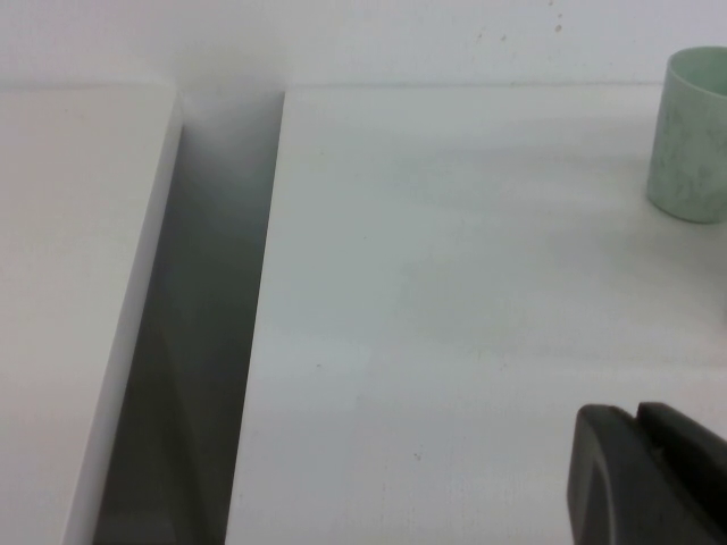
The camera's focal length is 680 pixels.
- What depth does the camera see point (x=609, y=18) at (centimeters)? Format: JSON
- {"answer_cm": 55.6}
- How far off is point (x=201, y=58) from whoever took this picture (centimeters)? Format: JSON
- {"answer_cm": 56.0}
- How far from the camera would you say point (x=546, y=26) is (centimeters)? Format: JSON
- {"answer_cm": 55.8}
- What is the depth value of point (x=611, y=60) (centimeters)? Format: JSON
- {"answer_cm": 57.9}
